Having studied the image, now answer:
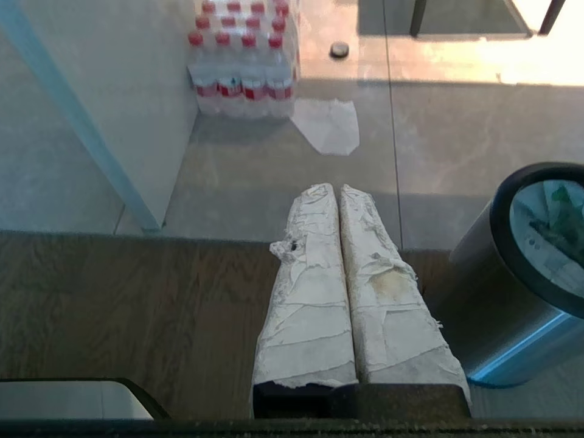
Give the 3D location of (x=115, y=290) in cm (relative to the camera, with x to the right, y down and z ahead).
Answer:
(-35.8, 14.6, 80.5)

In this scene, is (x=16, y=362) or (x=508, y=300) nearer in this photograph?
(x=508, y=300)

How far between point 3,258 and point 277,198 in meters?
0.61

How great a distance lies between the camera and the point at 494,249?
18.40 inches

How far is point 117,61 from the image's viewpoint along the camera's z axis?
2.224 ft

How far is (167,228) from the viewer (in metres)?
0.88

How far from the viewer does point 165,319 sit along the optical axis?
76.7cm

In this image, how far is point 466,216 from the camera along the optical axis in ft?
2.83

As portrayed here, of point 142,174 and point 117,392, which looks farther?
point 142,174

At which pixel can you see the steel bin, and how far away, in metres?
(519,329), 0.490 metres

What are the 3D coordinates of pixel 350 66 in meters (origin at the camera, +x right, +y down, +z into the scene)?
(0.176, -0.456, 1.171)

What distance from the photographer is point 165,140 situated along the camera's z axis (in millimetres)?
885

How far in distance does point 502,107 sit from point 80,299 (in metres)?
1.13

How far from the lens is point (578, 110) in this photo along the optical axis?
102.9cm

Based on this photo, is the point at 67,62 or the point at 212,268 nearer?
the point at 67,62

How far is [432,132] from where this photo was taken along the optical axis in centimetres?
100.5

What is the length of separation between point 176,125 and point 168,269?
35.0 cm

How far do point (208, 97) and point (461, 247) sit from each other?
28.95 inches
